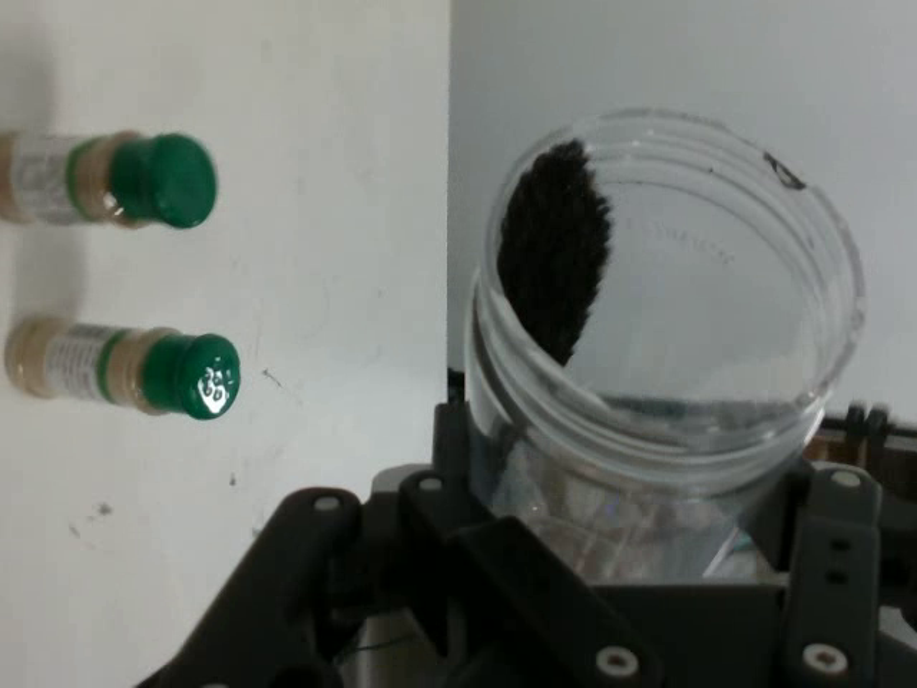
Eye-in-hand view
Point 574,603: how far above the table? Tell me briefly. Point 574,603 is 31.6 centimeters above the table.
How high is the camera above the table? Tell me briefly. The camera is 34.3 centimeters above the table.
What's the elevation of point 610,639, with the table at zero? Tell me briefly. Relative to the table, the height of point 610,639 is 32.2 centimeters.
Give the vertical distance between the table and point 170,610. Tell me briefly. Relative to the table, the height of point 170,610 is 0.0 centimeters.
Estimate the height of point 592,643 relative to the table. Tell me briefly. Measured up from the table, point 592,643 is at 32.0 centimeters.
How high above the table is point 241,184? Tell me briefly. Point 241,184 is 0.0 centimeters above the table.
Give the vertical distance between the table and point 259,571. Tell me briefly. Point 259,571 is 27.2 centimeters above the table.
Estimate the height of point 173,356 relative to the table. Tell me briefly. Measured up from the table, point 173,356 is at 9.1 centimeters.
